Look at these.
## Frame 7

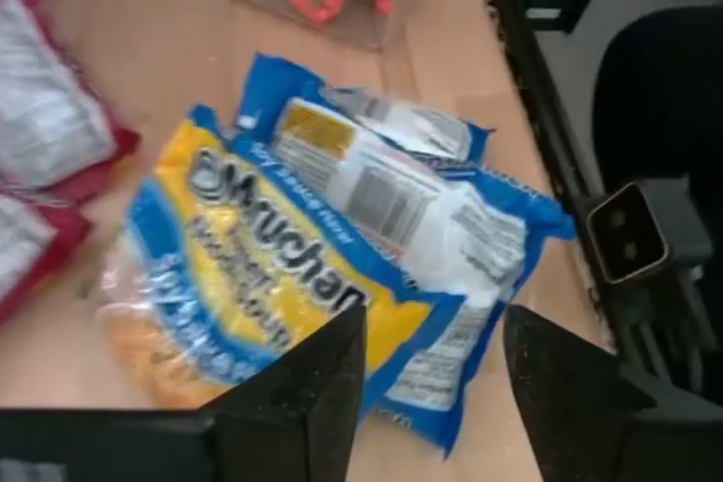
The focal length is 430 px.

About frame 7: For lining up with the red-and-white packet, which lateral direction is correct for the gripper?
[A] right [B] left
B
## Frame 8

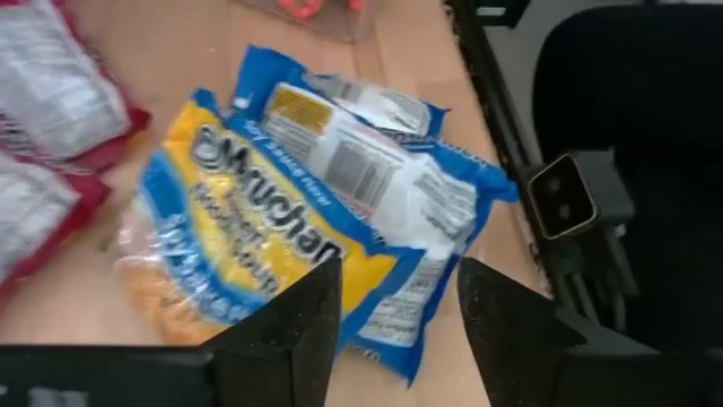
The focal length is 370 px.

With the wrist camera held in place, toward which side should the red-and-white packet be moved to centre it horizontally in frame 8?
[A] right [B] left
A
